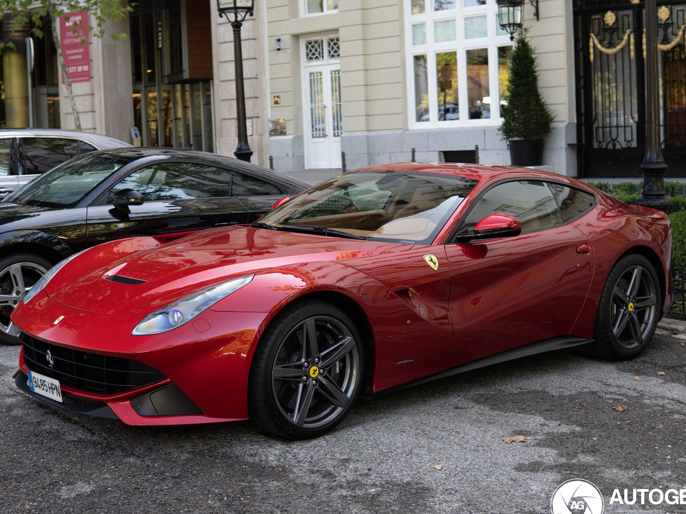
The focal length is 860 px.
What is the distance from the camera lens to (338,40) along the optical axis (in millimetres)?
21125

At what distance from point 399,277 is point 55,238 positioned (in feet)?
10.6

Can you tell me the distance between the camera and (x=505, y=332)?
5.18 meters

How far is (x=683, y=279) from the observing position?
24.5 feet

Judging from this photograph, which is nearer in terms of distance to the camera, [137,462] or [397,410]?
[137,462]

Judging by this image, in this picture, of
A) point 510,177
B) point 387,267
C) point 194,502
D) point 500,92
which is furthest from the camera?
point 500,92

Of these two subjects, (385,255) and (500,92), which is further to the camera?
(500,92)

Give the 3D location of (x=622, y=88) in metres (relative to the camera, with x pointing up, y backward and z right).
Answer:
(3.42, -17.46, 5.67)

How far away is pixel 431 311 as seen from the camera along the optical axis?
4.77m

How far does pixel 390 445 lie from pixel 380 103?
16.5 m

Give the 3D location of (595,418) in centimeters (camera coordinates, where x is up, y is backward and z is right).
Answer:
(-90, -477, 140)

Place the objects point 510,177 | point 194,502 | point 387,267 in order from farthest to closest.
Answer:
1. point 510,177
2. point 387,267
3. point 194,502

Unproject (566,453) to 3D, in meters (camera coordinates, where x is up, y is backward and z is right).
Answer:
(-0.96, -4.20, 1.09)

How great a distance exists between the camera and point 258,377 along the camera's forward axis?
13.5 ft

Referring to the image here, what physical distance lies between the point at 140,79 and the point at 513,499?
3146 centimetres

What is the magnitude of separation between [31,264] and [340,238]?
9.33 ft

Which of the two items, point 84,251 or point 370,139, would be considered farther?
point 370,139

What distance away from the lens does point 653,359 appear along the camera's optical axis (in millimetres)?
6128

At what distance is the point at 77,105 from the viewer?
2661cm

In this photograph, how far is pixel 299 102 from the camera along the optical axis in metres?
21.7

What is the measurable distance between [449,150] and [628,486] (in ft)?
51.6

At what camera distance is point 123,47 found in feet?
85.8

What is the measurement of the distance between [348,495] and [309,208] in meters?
2.38
